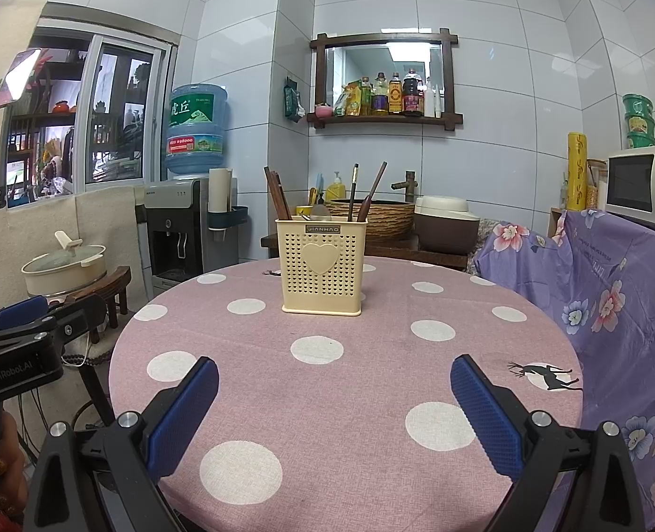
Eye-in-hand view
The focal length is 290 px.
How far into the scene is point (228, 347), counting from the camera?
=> 374 mm
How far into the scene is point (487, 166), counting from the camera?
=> 1200 mm
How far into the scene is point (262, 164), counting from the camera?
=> 1157 mm
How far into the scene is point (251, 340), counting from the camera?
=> 395 mm
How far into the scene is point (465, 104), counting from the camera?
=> 1151 mm
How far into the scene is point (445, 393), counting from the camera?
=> 280 mm
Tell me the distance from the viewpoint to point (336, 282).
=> 467 mm
